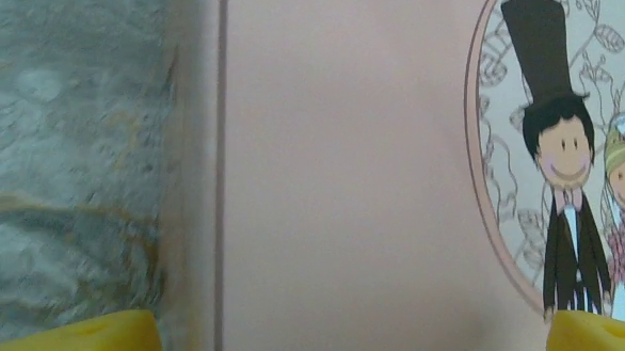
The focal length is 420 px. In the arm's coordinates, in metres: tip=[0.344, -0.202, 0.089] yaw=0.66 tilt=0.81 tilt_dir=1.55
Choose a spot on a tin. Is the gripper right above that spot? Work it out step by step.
Tin: pixel (342, 188)
Spot straight below the gripper: (347, 331)
Gap right in the picture ≈ -0.010 m
Gap up in the picture ≈ 0.030 m
Picture right, in the arm's axes = (cos(yaw), sin(yaw)) = (cos(0.66), sin(0.66)) = (0.790, 0.613)
Picture up, in the arm's axes = (-sin(yaw), cos(yaw)) = (-0.613, 0.790)
Move = gap right × picture right + gap up × picture up = -0.010 × (0.790, 0.613) + 0.030 × (-0.613, 0.790) = (-0.026, 0.018) m
Goal = tip + move = (0.344, -0.202) + (-0.026, 0.018) = (0.318, -0.184) m
Distance to move = √((-0.026)² + 0.018²) = 0.032 m
Lined up (within 0.02 m)? 0.032 ≥ 0.02, so no
